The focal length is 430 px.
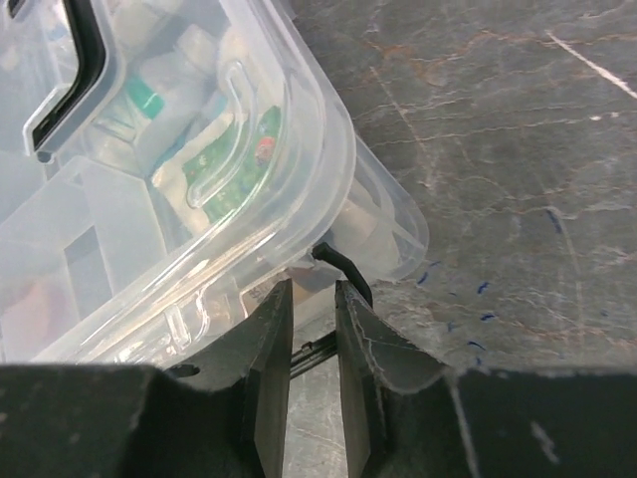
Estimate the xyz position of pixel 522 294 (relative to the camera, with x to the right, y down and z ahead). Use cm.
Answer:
(9.0, 2.5, 19.0)

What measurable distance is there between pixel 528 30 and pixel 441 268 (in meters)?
0.12

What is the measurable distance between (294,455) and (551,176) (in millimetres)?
187

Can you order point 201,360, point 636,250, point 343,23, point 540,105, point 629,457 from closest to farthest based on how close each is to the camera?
point 629,457 < point 201,360 < point 636,250 < point 540,105 < point 343,23

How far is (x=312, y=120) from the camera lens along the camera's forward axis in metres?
0.10

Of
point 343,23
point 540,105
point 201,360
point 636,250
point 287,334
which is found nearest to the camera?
point 201,360

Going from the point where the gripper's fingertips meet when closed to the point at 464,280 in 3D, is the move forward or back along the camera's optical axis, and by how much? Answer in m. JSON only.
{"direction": "forward", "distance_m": 0.053}

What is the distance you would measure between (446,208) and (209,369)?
6.49 inches

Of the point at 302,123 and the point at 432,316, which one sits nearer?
the point at 302,123

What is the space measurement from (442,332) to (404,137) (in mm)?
102

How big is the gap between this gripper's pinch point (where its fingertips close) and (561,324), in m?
0.11

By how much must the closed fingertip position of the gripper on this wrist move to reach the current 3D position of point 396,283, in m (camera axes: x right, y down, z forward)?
(0.041, 0.005, 0.066)

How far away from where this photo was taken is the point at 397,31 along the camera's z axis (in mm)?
241

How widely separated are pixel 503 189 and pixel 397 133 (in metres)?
0.06

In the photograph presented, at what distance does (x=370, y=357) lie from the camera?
0.08 metres

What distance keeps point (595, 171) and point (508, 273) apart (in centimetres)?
5.7

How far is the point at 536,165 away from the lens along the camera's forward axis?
0.646 feet

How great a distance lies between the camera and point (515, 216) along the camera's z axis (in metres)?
0.20

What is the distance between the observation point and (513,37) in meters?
0.21

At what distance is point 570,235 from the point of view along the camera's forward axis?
186 mm

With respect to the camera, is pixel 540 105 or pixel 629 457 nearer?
pixel 629 457

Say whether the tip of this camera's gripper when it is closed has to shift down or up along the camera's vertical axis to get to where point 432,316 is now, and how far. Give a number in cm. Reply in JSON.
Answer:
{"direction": "down", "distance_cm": 2.0}

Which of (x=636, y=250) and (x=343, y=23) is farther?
(x=343, y=23)

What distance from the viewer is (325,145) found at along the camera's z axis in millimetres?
95

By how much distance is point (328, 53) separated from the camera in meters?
0.26

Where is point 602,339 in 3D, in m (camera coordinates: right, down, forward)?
(0.116, 0.041, 0.174)

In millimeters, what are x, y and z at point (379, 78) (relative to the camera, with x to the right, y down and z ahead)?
(34, -90, 241)
